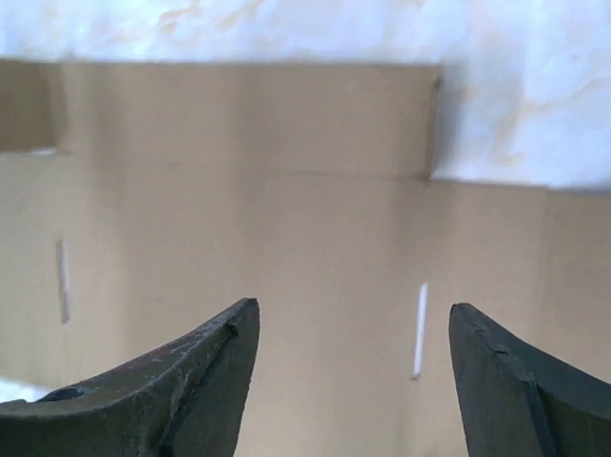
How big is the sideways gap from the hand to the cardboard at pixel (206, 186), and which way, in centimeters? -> left: 9.3
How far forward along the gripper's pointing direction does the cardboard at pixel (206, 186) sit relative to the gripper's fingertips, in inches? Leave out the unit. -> 5.6
